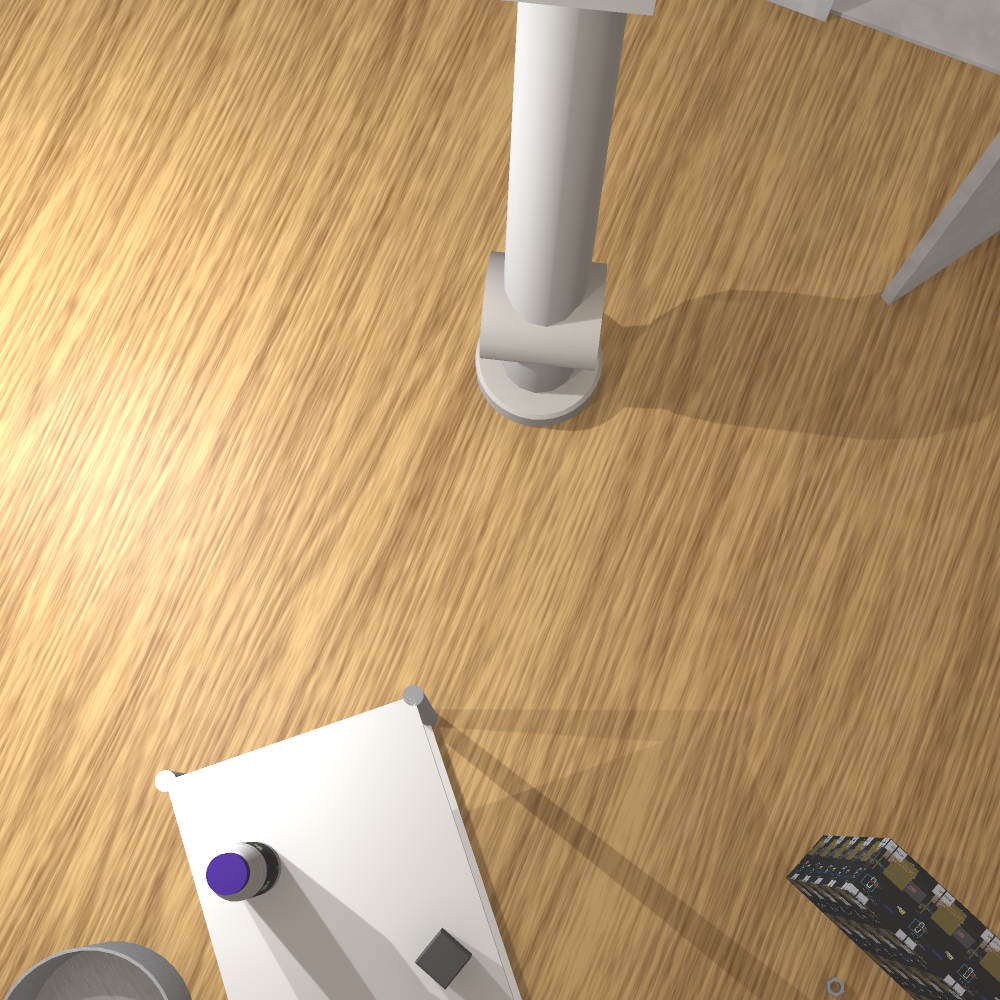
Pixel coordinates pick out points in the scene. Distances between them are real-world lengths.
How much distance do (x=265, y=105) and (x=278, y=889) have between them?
887mm

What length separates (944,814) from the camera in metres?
1.415

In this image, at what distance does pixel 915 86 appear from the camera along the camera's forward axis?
159.4cm

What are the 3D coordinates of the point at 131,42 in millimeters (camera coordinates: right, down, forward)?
(-421, -523, 1606)

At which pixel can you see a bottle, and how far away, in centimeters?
(243, 870), 102.8 centimeters

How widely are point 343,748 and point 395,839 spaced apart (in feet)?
0.282

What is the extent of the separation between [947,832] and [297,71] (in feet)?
3.550

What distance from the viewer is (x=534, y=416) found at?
4.831 feet

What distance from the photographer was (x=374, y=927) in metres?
1.137

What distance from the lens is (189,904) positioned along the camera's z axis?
1.395 m

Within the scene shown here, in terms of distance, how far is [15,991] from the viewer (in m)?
1.297

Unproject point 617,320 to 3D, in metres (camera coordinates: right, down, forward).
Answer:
(0.128, -0.196, 1.532)

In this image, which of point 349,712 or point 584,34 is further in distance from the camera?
point 349,712

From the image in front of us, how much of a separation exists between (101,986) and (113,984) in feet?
0.039

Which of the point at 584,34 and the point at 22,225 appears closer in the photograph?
the point at 584,34

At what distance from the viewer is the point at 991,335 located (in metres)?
1.528

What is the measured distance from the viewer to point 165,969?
1.347m

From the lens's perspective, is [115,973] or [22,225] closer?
[115,973]
